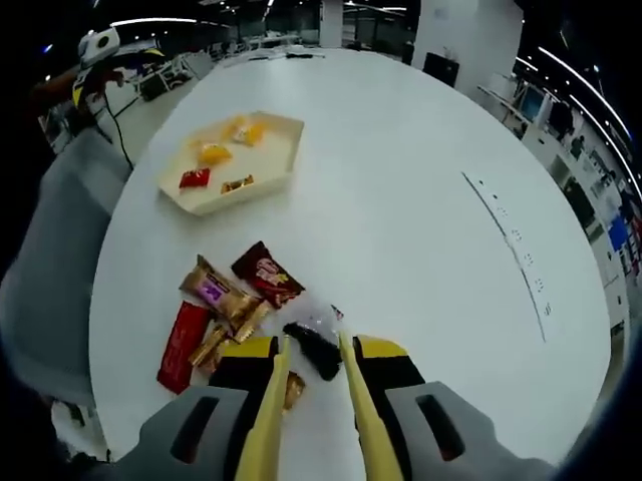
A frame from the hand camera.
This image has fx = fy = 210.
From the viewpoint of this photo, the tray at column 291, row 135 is 28 cm away.
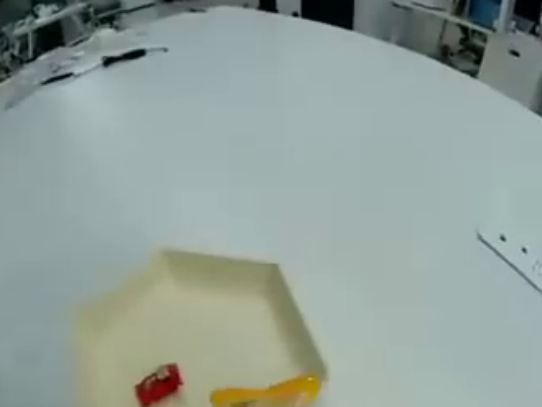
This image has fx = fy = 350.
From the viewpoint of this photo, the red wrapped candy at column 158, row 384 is 24 cm away.
